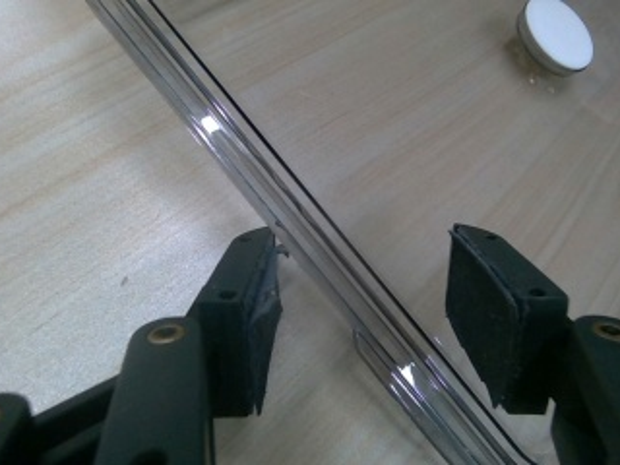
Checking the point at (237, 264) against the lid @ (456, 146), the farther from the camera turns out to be the lid @ (456, 146).
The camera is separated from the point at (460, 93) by 6.4 inches.
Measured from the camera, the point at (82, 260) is 4.2 inches away.
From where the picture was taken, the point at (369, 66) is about 6.1 inches away.
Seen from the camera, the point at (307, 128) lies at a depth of 5.4 inches.
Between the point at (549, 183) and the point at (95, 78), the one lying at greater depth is the point at (549, 183).
